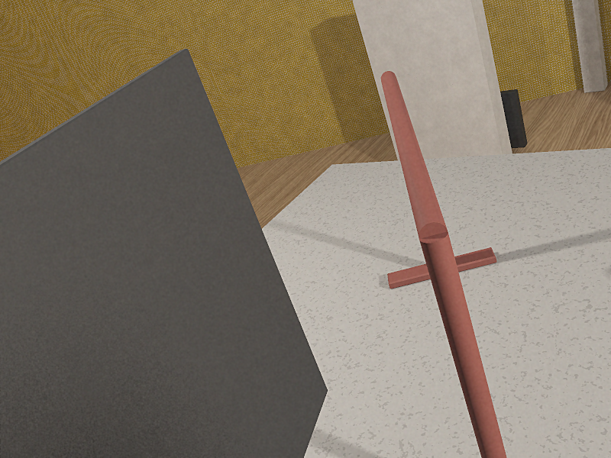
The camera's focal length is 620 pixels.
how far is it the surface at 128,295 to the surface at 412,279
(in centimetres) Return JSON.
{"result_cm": 61.6}
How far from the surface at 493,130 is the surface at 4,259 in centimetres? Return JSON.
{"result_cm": 257.1}
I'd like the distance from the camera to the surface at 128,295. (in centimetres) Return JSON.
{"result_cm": 37.0}
